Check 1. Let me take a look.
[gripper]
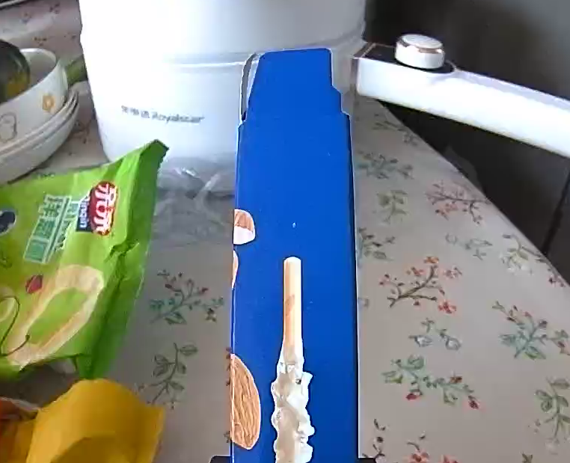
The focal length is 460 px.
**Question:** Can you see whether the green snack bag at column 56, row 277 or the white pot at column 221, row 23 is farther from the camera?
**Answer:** The white pot

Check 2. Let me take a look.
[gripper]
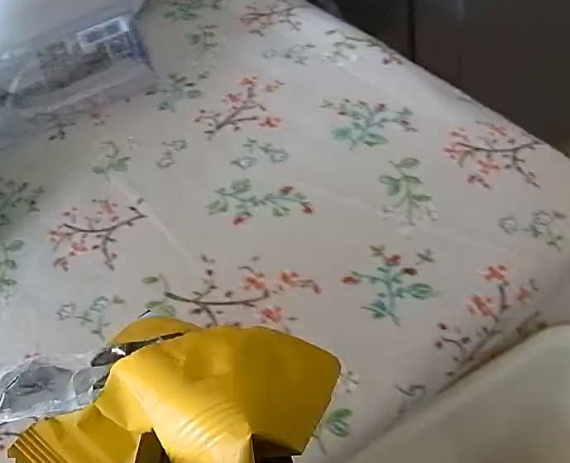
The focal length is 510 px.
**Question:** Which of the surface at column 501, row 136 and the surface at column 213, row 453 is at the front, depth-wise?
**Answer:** The surface at column 213, row 453

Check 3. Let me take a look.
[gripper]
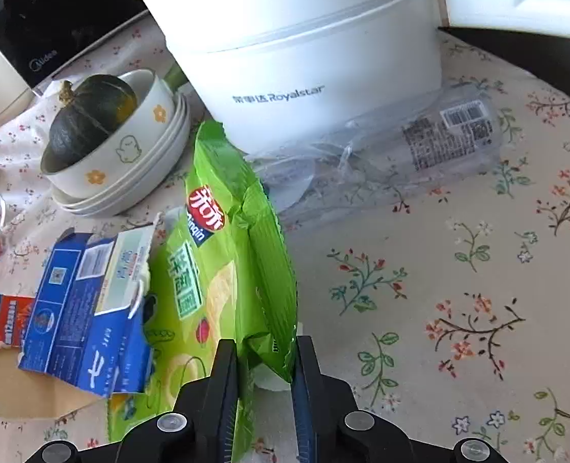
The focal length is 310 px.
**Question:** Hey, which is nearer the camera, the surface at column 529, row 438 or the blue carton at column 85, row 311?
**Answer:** The surface at column 529, row 438

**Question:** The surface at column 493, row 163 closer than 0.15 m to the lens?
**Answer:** No

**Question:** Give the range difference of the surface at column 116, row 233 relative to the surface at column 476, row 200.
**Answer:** 0.114 m

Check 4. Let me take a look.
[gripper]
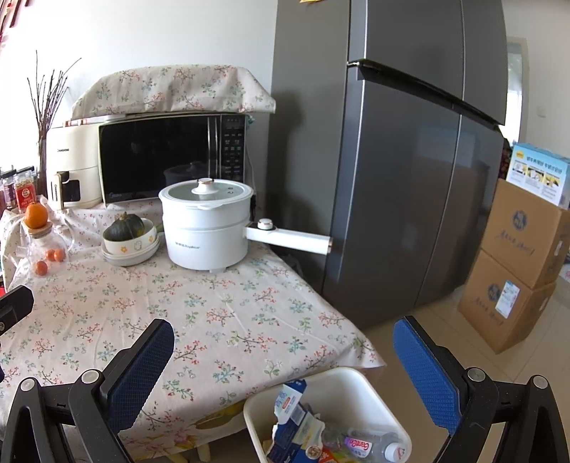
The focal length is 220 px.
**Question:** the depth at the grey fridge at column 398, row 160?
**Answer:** 0.620 m

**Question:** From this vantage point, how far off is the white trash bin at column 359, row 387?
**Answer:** 0.397 m

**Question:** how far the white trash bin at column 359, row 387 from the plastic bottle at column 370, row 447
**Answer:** 0.137 m

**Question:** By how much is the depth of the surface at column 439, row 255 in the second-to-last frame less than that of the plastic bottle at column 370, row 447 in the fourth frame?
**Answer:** 0.049 m

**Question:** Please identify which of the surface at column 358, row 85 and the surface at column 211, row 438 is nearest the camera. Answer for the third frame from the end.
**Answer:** The surface at column 211, row 438

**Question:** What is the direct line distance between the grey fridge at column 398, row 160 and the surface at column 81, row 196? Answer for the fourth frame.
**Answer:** 1.027 m

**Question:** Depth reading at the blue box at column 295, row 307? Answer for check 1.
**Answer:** 0.101 m

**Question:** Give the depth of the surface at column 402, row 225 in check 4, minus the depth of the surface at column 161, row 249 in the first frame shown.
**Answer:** 0.348 m

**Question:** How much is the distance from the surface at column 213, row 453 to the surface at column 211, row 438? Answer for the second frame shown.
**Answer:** 0.003 m

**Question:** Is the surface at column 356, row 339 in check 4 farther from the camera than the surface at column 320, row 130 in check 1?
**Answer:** Yes

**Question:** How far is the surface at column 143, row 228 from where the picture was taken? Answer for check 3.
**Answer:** 0.257 m

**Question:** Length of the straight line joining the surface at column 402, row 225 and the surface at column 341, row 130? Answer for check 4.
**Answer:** 0.343 m

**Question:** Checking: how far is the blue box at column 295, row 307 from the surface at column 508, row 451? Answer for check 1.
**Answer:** 0.217 m

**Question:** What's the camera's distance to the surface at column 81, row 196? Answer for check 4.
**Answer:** 0.670 m

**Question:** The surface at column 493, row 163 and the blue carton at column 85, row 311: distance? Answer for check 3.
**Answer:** 0.324 m

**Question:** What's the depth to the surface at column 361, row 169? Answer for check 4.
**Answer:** 0.584 m

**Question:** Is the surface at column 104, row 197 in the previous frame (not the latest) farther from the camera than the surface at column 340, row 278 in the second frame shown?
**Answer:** Yes

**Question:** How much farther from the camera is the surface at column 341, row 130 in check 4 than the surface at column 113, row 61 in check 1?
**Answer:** 0.230 m

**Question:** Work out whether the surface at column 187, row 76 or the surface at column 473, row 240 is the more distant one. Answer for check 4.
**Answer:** The surface at column 473, row 240

